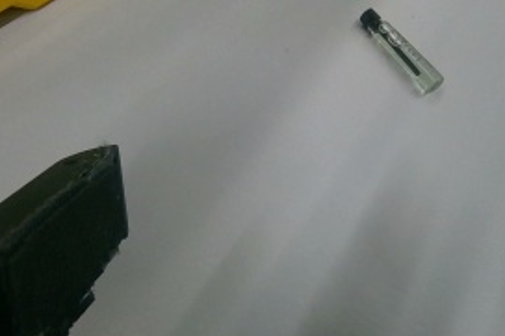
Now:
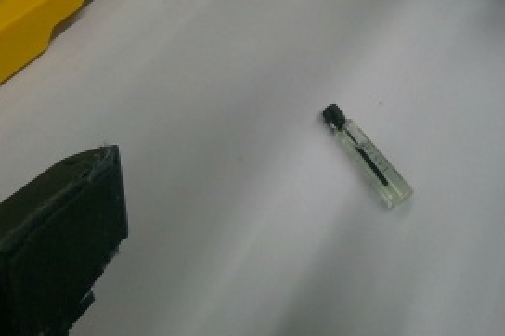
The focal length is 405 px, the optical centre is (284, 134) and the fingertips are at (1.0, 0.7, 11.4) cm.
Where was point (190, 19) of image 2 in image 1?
out of view
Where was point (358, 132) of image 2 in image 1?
[393, 32]
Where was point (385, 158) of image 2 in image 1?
[417, 51]
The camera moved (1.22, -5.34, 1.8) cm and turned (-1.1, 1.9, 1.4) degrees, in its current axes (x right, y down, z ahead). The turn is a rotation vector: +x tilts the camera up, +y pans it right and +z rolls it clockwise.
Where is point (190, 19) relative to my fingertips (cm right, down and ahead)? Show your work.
Match in image 1: out of view, so can't triangulate
Depth ~ 21.6 cm
Right of the camera = (x - centre x) * depth / focal length = (190 - 284) * 21.6 / 405 = -5.0 cm
Down from the camera = (y - centre y) * depth / focal length = (19 - 134) * 21.6 / 405 = -6.1 cm
From the fingertips = (right, down, depth) - fingertips = (-5.0, -6.1, 21.6) - (1.0, 0.7, 11.4) = (-6.0, -6.8, 10.2) cm
Between the fingers? no
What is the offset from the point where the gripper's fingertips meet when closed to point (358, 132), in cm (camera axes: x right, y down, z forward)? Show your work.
Match in image 1: (393, 32)
Lens distortion: small
With the camera's turn undone = (393, 32) rotated by (1.1, -1.9, -1.4) degrees = (377, 22)
Parallax in y = 22 - 132 = -110 px
Pixels from centre = 22 - 134 = -112 px
Depth = (focal length * move down - pixels from centre * move ahead) / parallax = (405 * (-5.34) - (-112) * 1.8) / (-110) = (-2162.7 - (-201.6)) / (-110) = -1961.1 / (-110) = 17.8 cm
Right of the camera = (x - centre x) * depth / focal length = (358 - 284) * 17.8 / 405 = 3.3 cm
Down from the camera = (y - centre y) * depth / focal length = (132 - 134) * 17.8 / 405 = -0.1 cm
From the fingertips = (right, down, depth) - fingertips = (3.3, -0.1, 17.8) - (1.0, 0.7, 11.4) = (2.3, -0.8, 6.4) cm
Between the fingers? no
